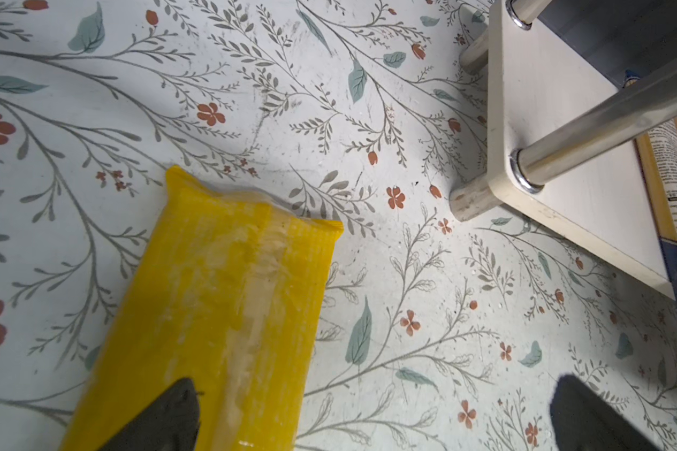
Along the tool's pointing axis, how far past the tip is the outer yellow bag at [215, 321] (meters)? 0.048 m
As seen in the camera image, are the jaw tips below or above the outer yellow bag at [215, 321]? below
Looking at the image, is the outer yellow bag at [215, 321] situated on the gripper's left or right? left
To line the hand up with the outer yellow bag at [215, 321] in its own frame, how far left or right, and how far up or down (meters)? left 0.063 m; down 0.022 m
